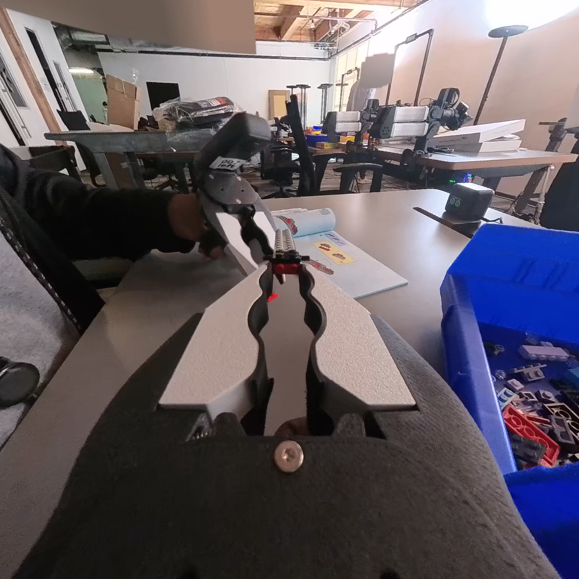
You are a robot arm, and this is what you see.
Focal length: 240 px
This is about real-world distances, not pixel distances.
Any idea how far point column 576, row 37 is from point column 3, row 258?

4.88 m

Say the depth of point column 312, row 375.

0.08 m

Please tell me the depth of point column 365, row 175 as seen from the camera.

4.54 m

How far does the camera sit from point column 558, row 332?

0.24 m

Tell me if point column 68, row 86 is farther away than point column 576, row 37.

yes

